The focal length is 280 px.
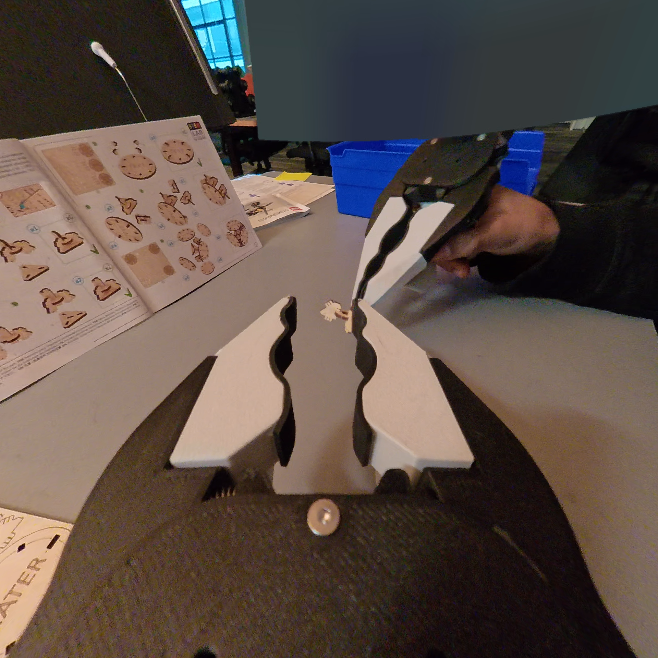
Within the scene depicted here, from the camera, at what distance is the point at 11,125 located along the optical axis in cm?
23.1

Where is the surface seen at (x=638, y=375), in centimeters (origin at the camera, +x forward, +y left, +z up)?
(21.4, -24.1, -3.6)

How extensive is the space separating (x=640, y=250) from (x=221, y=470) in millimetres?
371

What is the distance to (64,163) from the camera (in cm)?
24.5

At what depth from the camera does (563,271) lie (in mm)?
270

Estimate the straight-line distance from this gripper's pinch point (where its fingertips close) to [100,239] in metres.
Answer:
0.260

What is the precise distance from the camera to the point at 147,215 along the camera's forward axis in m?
0.295

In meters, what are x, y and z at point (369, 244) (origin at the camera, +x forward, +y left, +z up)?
(0.229, -0.034, 0.070)

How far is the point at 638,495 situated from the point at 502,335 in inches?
5.23

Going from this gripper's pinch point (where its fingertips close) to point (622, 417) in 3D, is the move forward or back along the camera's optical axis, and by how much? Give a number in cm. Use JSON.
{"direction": "forward", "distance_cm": 3.7}

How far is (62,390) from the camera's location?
0.231 meters

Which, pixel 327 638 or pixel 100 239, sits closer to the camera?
pixel 327 638

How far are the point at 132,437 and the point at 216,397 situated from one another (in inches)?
0.83

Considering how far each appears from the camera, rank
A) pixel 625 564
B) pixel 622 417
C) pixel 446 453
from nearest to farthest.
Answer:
pixel 446 453, pixel 625 564, pixel 622 417

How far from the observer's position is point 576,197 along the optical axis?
193.1 cm

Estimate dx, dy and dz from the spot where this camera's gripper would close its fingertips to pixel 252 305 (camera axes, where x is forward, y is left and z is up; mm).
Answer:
(156, 85, 12)

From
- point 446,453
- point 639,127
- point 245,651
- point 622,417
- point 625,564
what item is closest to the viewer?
point 245,651

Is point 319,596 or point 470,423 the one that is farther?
point 470,423

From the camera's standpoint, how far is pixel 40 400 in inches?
8.86

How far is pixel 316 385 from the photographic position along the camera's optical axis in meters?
0.223

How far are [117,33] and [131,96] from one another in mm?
60

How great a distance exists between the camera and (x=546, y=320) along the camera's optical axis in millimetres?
266

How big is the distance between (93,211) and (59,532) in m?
0.260

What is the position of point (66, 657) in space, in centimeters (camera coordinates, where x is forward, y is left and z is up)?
(3.6, 3.5, -4.3)

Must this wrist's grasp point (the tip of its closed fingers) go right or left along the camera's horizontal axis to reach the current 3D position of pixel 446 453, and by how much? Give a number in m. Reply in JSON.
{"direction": "right", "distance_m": 0.027}

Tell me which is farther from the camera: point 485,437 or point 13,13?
point 13,13

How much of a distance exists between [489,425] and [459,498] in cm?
2.3
